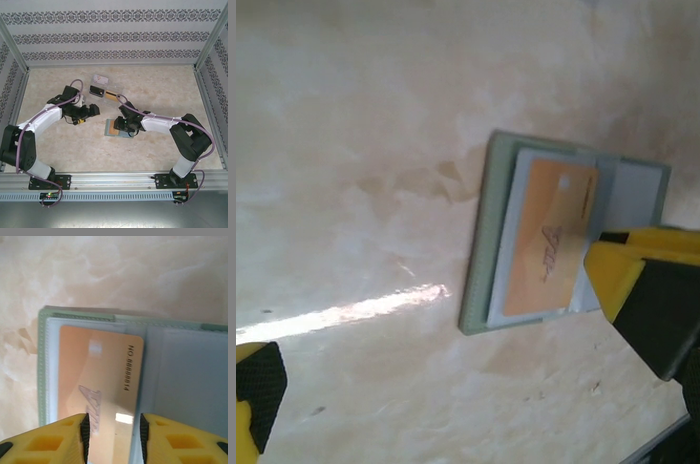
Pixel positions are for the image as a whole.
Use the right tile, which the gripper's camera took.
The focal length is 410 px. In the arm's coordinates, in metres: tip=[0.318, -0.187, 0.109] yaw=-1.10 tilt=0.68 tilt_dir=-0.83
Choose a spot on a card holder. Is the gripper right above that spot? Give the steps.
Card holder: pixel (486, 244)
Going straight down, the gripper lands at: (338, 247)
Gap right in the image ~ 0.069 m
Gap up in the image ~ -0.012 m
Image right, in the arm's axes = (cos(yaw), sin(yaw)) = (cos(-1.10), sin(-1.10)) = (0.454, -0.891)
Image up, in the arm's axes = (-sin(yaw), cos(yaw)) = (0.891, 0.454)
Move = gap right * image right + gap up * image up = 0.069 * (0.454, -0.891) + (-0.012) * (0.891, 0.454) = (0.021, -0.067) m
New position = tip + move = (0.318, -0.187) + (0.021, -0.067) = (0.339, -0.254) m
Length of the move = sqrt(0.021**2 + (-0.067)**2) = 0.070 m
Lined up (within 0.02 m)? 0.070 >= 0.02, so no
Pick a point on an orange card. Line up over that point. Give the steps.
Orange card: pixel (546, 238)
Going straight down, the gripper lands at: (338, 247)
Gap right in the image ~ 0.108 m
Gap up in the image ~ -0.017 m (as if seen from straight overhead; perspective puts the point's pixel above the landing spot)
Image right, in the arm's axes = (cos(yaw), sin(yaw)) = (cos(-1.10), sin(-1.10)) = (0.454, -0.891)
Image up, in the arm's axes = (-sin(yaw), cos(yaw)) = (0.891, 0.454)
Move = gap right * image right + gap up * image up = 0.108 * (0.454, -0.891) + (-0.017) * (0.891, 0.454) = (0.034, -0.104) m
New position = tip + move = (0.318, -0.187) + (0.034, -0.104) = (0.352, -0.291) m
Length of the move = sqrt(0.034**2 + (-0.104)**2) = 0.109 m
Lined up to begin with (within 0.02 m)? 0.109 >= 0.02, so no
